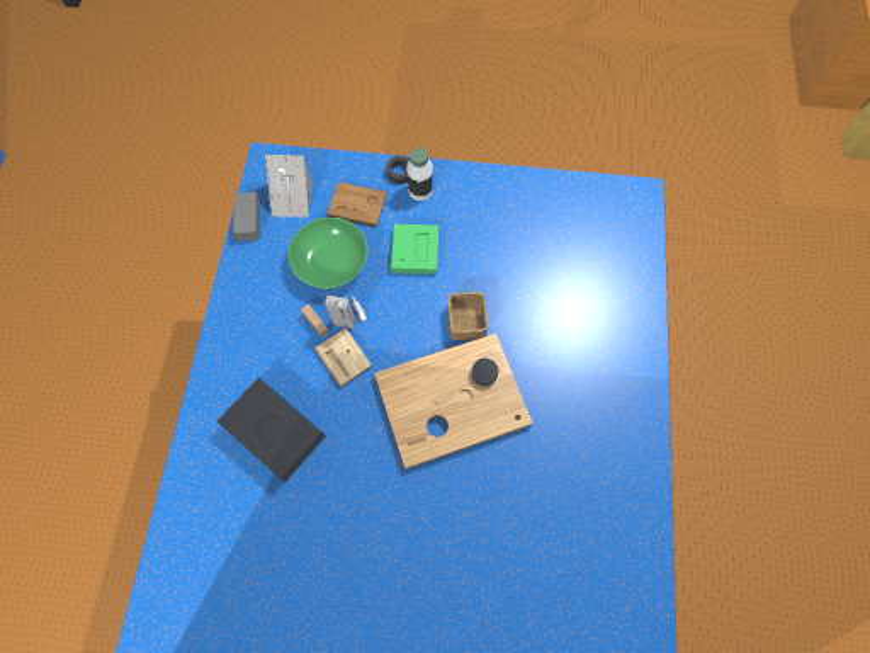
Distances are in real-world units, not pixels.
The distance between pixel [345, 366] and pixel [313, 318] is 4 in.
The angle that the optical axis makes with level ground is 69 deg.
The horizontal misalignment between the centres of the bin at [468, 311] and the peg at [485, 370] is 4 in.
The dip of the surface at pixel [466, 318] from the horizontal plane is 0 deg.
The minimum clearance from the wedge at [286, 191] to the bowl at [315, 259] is 2 in.
